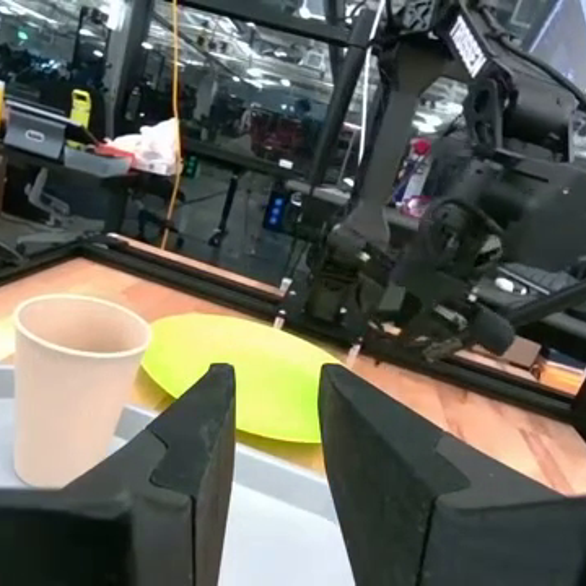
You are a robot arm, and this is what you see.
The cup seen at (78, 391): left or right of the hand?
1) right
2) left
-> 2
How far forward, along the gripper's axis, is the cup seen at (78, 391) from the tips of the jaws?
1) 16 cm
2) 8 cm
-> 1
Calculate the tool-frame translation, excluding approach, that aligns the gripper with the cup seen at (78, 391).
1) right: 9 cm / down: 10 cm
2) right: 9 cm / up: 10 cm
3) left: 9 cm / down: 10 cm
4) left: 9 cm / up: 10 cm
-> 3
